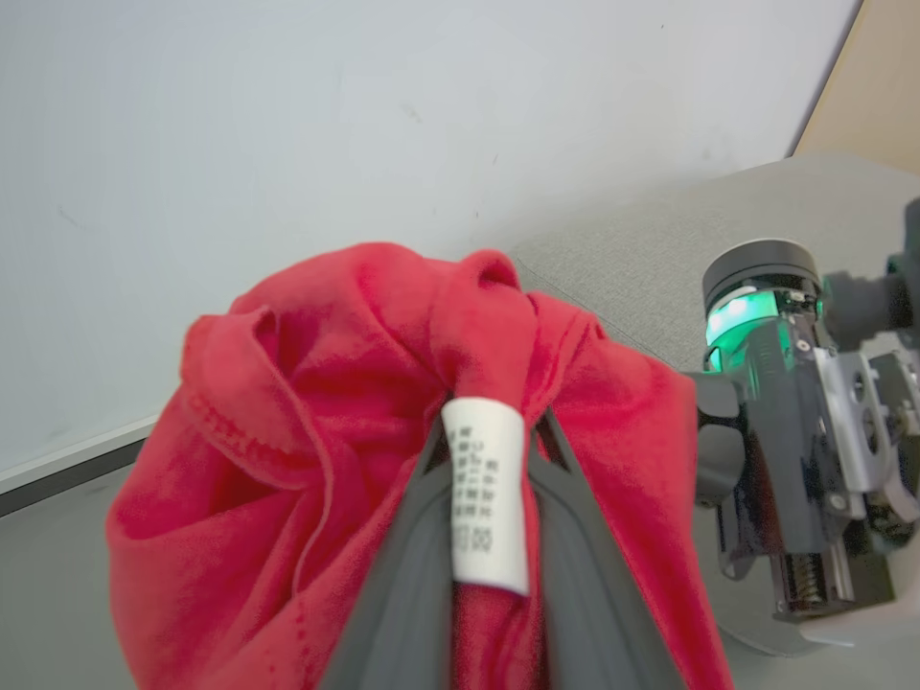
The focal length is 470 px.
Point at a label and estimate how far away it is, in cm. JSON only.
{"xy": [485, 498], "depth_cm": 7.4}
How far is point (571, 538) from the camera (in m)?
0.07
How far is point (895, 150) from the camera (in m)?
1.20
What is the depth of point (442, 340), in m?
0.09
